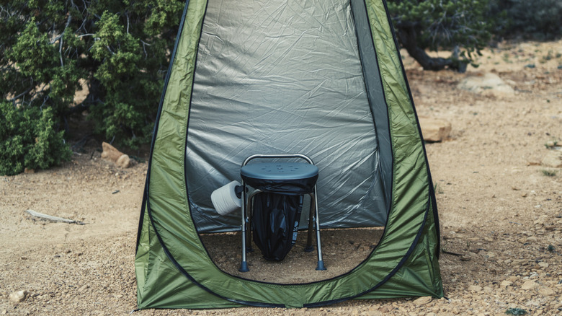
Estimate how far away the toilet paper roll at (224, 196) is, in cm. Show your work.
Endpoints: (212, 203), (242, 188)
Real size ≈ 22.9 cm
Size in the image = √((242 − 212)² + (203 − 188)²) = 34 px
Focal length ≈ 510 px
Distance = focal length × real size / size in the image = 510 × 22.9 / 34 = 343.5 cm
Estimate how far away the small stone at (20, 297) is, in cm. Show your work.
Endpoints: (9, 298), (29, 291)
Real size ≈ 11.8 cm
Size in the image = √((29 − 9)² + (298 − 291)²) = 21 px
Distance = focal length × real size / size in the image = 510 × 11.8 / 21 = 286.6 cm
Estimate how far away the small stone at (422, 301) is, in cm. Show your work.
Endpoints: (413, 303), (432, 298)
Real size ≈ 10.9 cm
Size in the image = √((432 − 413)² + (303 − 298)²) = 20 px
Distance = focal length × real size / size in the image = 510 × 10.9 / 20 = 277.9 cm
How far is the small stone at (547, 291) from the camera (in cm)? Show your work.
Endpoints: (538, 291), (555, 291)
Real size ≈ 9.6 cm
Size in the image = 555 − 538 = 17 px
Distance = focal length × real size / size in the image = 510 × 9.6 / 17 = 288.0 cm
